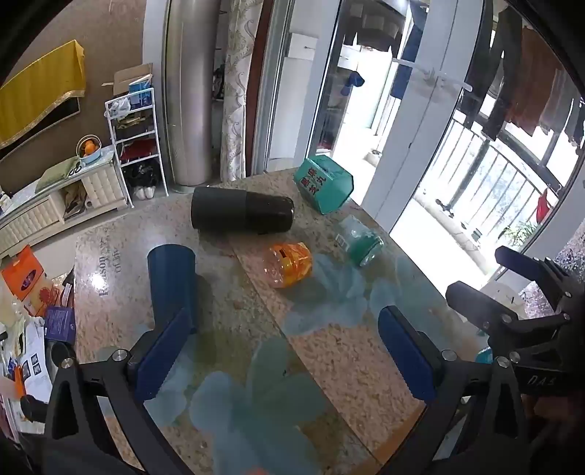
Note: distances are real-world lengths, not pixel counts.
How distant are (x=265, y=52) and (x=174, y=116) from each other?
0.741 meters

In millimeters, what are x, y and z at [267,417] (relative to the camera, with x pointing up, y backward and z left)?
(-224, -224, 27)

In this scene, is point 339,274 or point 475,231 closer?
point 339,274

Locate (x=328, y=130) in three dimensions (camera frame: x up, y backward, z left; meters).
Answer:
(0.988, -1.775, -0.353)

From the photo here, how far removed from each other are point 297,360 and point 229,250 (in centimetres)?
21.8

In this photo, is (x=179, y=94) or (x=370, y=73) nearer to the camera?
(x=179, y=94)

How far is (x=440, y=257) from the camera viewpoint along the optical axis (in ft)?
5.280

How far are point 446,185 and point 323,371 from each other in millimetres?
2396

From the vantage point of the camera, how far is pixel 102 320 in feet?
0.829

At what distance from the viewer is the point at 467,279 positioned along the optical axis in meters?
1.500

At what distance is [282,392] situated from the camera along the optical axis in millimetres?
251

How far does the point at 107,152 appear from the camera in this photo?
1.093 meters

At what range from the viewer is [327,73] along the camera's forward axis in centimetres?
81.5

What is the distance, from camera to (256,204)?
37.2 cm

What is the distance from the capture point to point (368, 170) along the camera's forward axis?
2.227 metres

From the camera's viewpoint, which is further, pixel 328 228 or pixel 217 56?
pixel 217 56

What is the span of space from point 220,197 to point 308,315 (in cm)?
23.7

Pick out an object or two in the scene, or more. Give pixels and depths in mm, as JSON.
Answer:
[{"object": "blue cup", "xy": [172, 281], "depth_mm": 262}, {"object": "black flask", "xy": [242, 215], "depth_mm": 366}]
